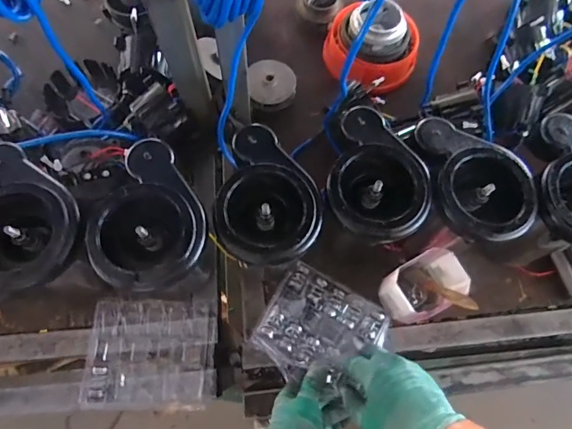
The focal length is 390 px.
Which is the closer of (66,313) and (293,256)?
(293,256)

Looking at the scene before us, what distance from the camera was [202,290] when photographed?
56.4cm

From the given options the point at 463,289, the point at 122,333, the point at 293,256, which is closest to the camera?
the point at 293,256

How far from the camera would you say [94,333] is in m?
0.534

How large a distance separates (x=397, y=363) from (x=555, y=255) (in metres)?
0.343

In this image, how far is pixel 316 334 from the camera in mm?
533

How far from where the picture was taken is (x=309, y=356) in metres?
0.517

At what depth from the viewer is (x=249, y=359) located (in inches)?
21.93

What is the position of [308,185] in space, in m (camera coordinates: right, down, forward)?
(0.025, -0.033, 0.446)

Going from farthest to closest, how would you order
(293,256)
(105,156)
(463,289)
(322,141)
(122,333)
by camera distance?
(322,141) → (105,156) → (122,333) → (463,289) → (293,256)

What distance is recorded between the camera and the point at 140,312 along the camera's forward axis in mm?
549

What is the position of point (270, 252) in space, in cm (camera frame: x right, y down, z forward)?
(-1.7, 4.0, 41.9)

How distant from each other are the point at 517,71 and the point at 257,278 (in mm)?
487

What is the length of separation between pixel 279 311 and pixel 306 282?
2.24 inches

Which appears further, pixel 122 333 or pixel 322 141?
pixel 322 141

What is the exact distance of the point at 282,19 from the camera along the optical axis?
791 millimetres

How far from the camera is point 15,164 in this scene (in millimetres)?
448

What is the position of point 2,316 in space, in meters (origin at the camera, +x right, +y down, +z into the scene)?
(-0.401, 0.144, 0.561)

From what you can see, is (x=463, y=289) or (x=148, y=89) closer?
(x=463, y=289)

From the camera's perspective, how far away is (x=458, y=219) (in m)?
0.436

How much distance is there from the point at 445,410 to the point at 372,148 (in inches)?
11.44

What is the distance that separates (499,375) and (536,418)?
3.027 feet

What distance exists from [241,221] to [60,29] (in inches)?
22.78
